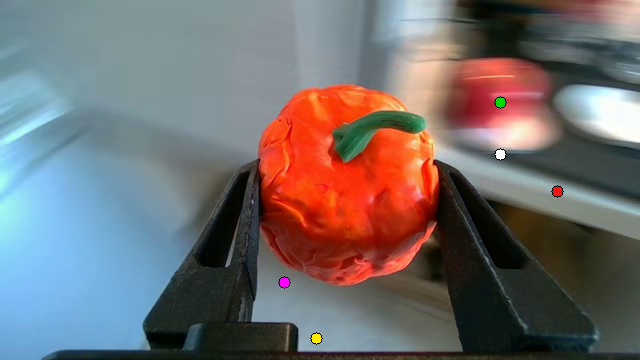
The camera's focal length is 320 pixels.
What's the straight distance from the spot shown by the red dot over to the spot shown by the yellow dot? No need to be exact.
85 cm
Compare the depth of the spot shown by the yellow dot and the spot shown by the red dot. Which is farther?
The spot shown by the yellow dot
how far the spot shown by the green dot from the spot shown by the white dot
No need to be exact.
6 cm
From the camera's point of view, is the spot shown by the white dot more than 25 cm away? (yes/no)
Yes
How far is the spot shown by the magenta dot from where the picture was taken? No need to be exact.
111 cm
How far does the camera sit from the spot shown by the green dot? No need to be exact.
39 cm
